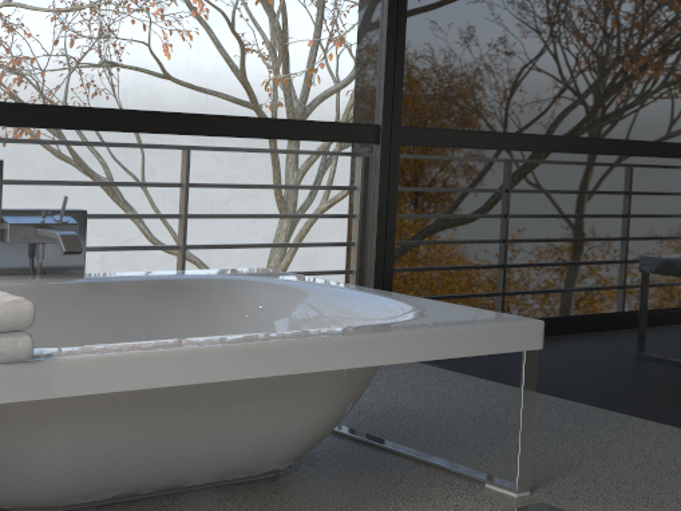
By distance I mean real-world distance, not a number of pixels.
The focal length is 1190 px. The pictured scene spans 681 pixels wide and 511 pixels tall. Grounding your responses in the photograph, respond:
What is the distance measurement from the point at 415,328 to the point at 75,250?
3.82ft

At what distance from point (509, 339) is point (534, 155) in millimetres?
1756

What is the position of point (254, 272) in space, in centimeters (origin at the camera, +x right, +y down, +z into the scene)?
(-31, 6, 430)

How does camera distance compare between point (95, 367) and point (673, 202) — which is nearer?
point (95, 367)

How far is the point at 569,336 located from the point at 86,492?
247 cm

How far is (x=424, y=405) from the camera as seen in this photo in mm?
4614

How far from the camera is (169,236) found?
653cm

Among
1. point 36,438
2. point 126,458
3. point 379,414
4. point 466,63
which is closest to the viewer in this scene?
point 36,438

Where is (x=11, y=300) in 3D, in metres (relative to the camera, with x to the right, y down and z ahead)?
(-0.67, 0.09, 2.36)

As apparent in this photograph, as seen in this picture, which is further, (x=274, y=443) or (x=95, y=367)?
(x=274, y=443)

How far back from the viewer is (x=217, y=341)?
110 inches

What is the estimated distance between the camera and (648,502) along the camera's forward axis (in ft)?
11.6

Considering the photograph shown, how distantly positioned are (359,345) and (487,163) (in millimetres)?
2327

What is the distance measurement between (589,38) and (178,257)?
4.17 meters

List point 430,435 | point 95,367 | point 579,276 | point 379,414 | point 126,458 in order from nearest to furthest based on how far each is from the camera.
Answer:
point 95,367 → point 126,458 → point 430,435 → point 379,414 → point 579,276

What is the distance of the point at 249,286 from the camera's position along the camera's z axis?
4089 mm

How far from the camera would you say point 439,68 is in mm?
5378

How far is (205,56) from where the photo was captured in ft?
22.1

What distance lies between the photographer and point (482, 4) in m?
5.18

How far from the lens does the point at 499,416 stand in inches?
178

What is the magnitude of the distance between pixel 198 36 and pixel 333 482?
3724 millimetres

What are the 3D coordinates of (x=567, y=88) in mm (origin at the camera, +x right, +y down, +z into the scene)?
(908, -671, 4854)

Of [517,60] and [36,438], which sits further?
[517,60]
